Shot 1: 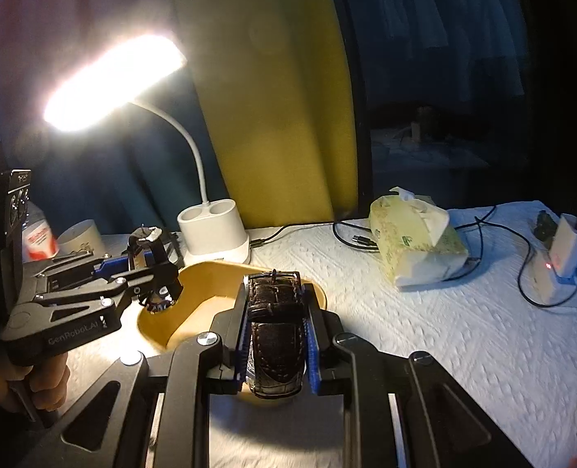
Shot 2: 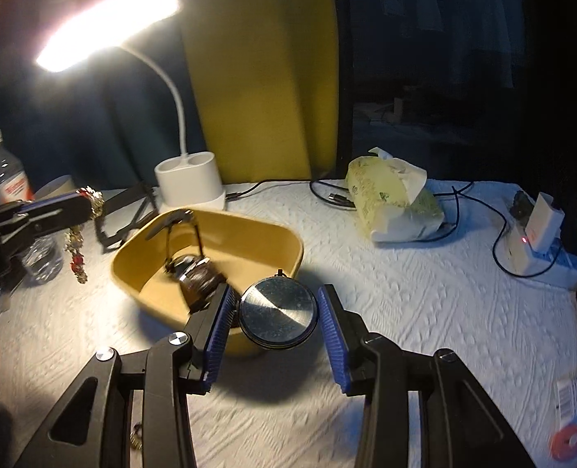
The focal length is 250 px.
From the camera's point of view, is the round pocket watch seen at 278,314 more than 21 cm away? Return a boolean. false
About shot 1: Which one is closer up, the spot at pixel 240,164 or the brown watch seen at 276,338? The brown watch seen at 276,338, it seems.
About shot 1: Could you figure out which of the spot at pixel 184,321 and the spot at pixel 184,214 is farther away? The spot at pixel 184,214.
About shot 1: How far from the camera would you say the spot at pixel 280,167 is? About 34.9 cm.
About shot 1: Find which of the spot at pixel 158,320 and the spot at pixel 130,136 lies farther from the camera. the spot at pixel 130,136
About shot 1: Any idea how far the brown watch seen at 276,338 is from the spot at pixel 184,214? 30.5 cm or so.
